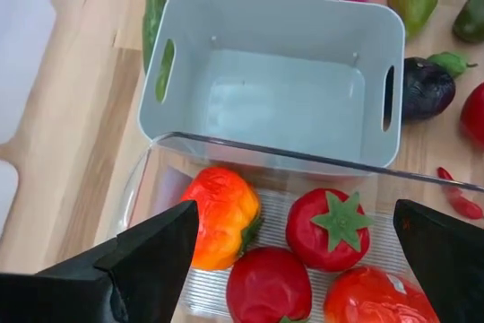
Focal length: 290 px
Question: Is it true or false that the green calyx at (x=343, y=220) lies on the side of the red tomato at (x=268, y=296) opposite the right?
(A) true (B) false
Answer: B

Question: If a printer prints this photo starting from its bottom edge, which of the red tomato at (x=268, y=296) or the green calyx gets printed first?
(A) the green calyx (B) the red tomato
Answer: B

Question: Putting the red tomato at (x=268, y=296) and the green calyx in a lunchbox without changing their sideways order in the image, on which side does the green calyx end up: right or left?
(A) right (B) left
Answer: A

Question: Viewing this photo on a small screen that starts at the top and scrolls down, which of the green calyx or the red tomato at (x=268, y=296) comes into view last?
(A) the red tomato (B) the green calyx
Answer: A

